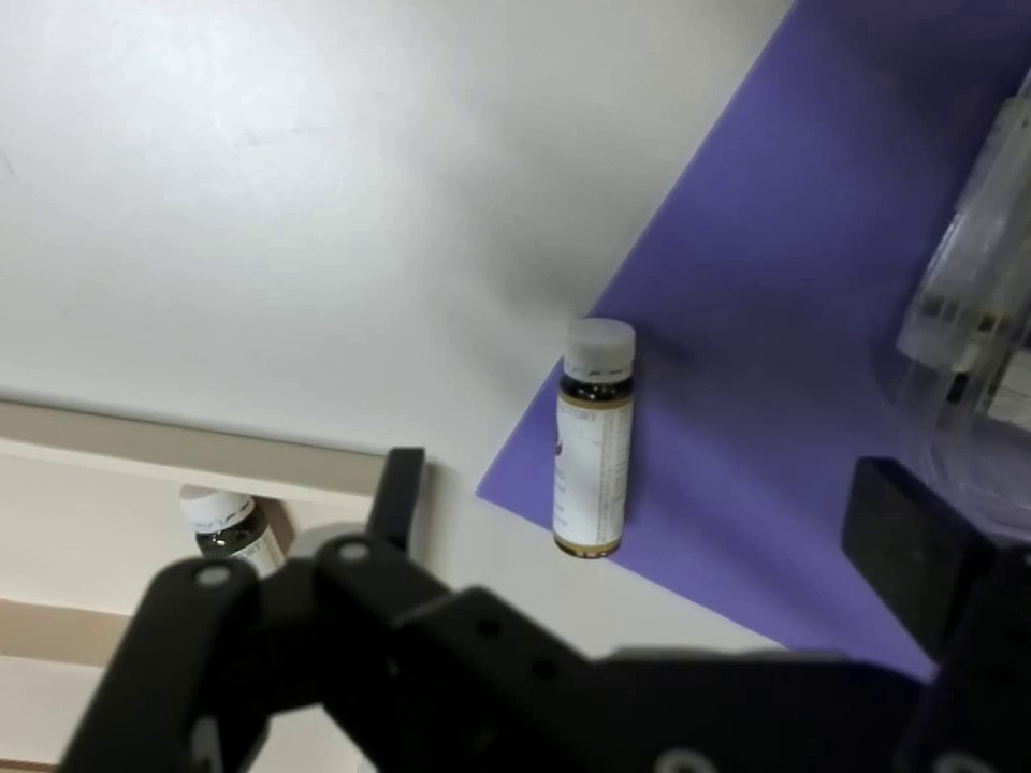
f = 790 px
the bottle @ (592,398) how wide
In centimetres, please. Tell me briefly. A grasp on the bottle @ (592,398) requires a jaw opening of about 2.2 cm.
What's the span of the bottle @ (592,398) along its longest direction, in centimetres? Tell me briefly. Along its longest axis, the bottle @ (592,398) measures 8.0 cm.
